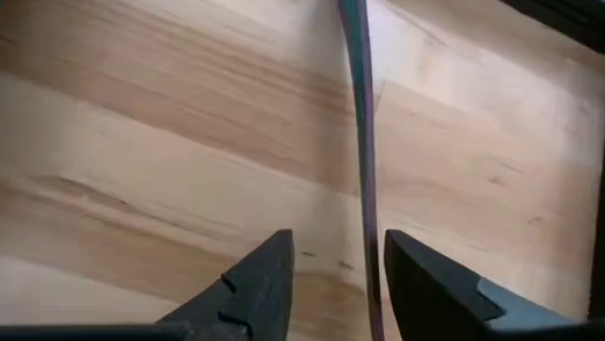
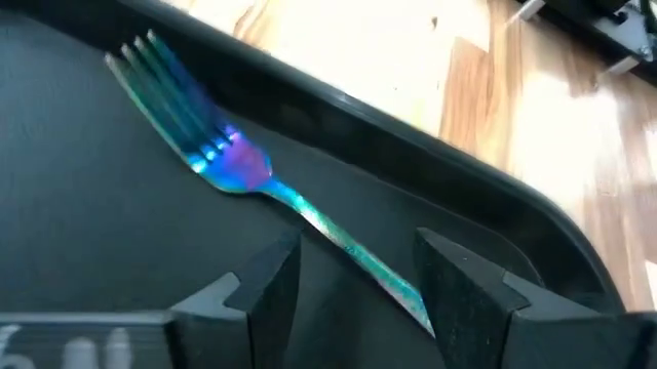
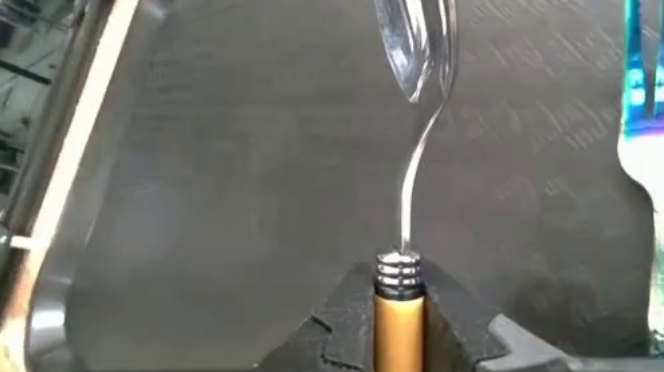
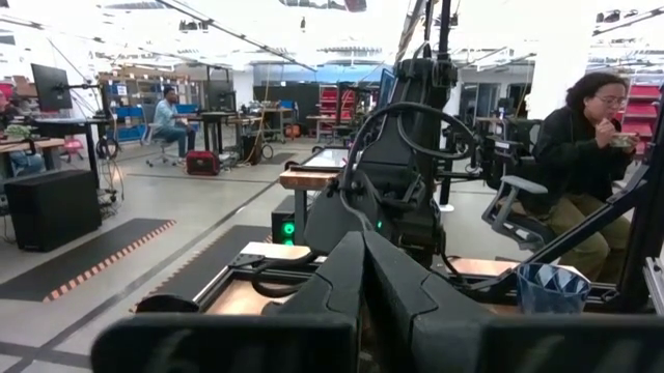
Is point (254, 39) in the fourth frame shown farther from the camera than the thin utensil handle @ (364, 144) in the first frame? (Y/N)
Y
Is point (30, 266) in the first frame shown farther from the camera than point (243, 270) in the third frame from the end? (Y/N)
Y
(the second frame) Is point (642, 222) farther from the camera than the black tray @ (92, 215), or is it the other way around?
point (642, 222)
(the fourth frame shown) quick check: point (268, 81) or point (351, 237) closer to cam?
point (351, 237)
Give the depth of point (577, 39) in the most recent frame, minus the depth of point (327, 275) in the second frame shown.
396.1 centimeters
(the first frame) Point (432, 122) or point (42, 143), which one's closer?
point (42, 143)
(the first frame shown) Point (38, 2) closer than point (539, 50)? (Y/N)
Y
